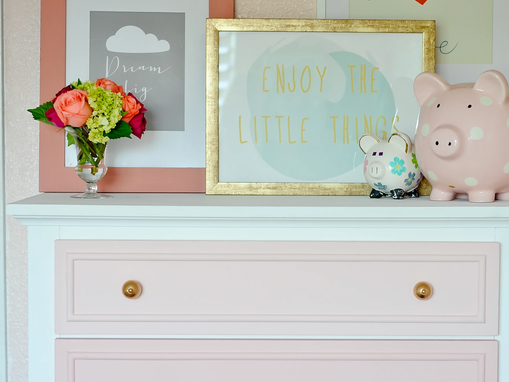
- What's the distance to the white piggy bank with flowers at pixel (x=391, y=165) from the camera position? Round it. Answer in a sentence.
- The white piggy bank with flowers at pixel (x=391, y=165) sits 1.54 meters from the camera.
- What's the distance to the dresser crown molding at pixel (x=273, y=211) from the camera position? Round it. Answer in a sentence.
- The dresser crown molding at pixel (x=273, y=211) sits 1.44 meters from the camera.
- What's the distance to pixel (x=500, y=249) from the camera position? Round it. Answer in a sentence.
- Pixel (x=500, y=249) sits 1.47 meters from the camera.
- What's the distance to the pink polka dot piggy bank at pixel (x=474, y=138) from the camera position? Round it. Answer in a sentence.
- The pink polka dot piggy bank at pixel (x=474, y=138) sits 1.46 meters from the camera.
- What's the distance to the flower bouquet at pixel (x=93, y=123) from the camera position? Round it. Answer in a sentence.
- The flower bouquet at pixel (x=93, y=123) sits 1.54 meters from the camera.
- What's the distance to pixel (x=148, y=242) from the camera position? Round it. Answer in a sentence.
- Pixel (x=148, y=242) sits 1.46 meters from the camera.
